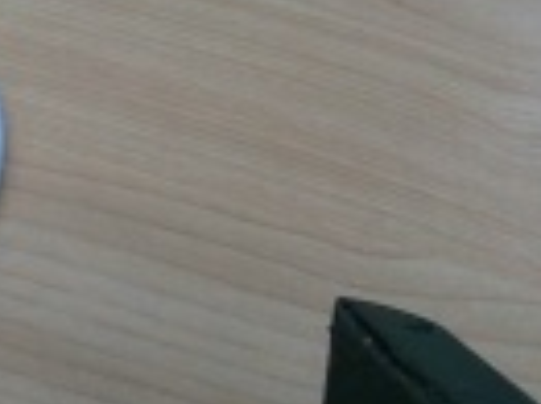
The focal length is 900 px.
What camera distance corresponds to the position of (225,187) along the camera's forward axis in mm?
205

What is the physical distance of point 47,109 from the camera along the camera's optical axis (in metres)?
0.213

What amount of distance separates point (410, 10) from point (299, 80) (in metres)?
0.045

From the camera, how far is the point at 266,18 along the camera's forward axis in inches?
9.83

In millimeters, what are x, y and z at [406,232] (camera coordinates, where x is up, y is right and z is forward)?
(-7, 28, 205)

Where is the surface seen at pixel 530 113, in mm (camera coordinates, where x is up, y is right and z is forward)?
(20, 59, 239)

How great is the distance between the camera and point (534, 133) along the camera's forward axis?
0.234 metres

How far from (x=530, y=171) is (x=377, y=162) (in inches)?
1.34

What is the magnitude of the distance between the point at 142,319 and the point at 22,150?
5.4 centimetres

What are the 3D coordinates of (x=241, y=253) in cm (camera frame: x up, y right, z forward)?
(-1.1, -0.7, 19.2)

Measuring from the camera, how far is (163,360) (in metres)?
0.170

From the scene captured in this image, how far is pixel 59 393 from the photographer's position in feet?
0.527

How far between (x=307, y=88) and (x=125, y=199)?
0.195 feet

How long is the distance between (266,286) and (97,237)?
0.120ft

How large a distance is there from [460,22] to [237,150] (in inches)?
3.16

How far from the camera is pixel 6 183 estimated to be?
194 millimetres

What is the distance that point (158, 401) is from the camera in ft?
0.538

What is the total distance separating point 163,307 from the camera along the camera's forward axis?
0.179 meters
